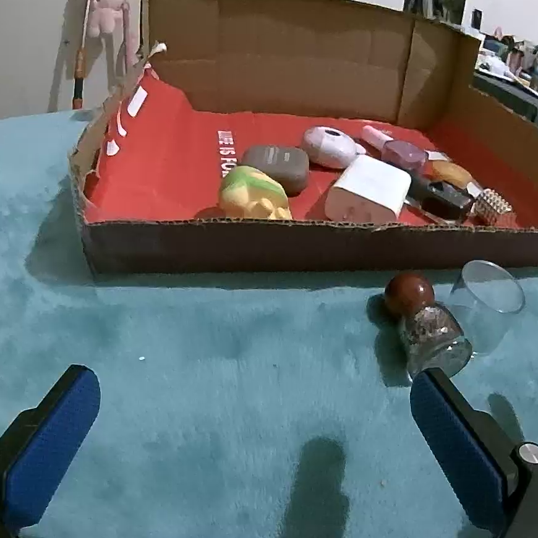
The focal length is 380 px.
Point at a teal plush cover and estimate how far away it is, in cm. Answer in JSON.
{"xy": [195, 362], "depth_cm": 15.4}
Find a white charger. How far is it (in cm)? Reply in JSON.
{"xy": [371, 189], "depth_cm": 22.5}
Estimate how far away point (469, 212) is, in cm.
26.5
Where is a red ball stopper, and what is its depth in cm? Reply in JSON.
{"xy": [410, 294], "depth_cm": 16.8}
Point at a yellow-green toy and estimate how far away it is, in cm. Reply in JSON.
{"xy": [256, 192], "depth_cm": 19.7}
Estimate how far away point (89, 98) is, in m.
1.188
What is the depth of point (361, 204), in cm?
22.1
